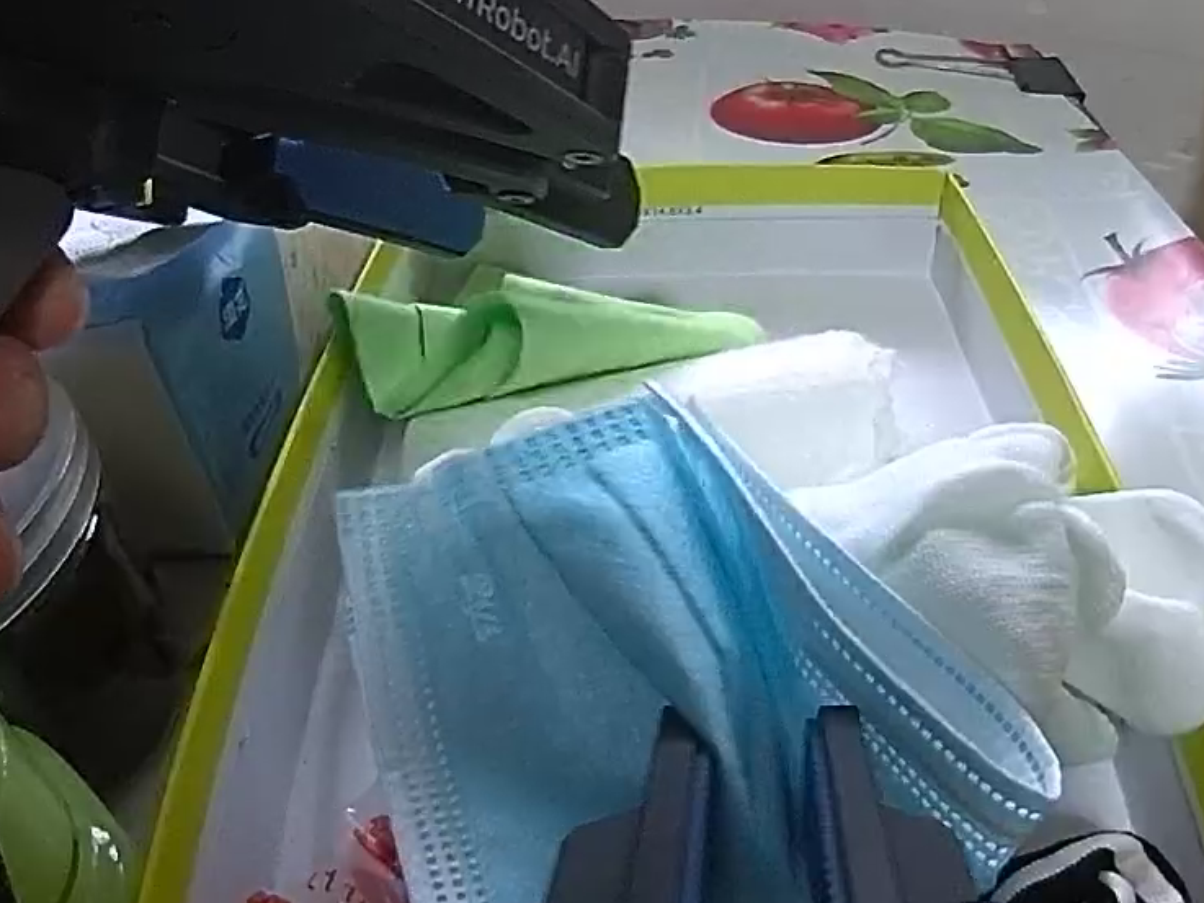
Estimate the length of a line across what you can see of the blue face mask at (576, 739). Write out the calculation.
Physical span ≈ 7.1 cm
Endpoints: (388, 803), (923, 623)
Apparent span = sqrt((923 - 388)^2 + (803 - 623)^2) = 564 px
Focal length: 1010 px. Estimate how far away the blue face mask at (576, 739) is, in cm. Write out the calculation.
Depth = focal length * physical span / apparent span = 1010 * 7.1 / 564 = 12.7 cm
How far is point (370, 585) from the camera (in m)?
0.132
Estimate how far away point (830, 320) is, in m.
0.265
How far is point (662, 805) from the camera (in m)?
0.100
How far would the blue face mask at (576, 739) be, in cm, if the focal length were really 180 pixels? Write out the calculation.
Depth = focal length * physical span / apparent span = 180 * 7.1 / 564 = 2.3 cm
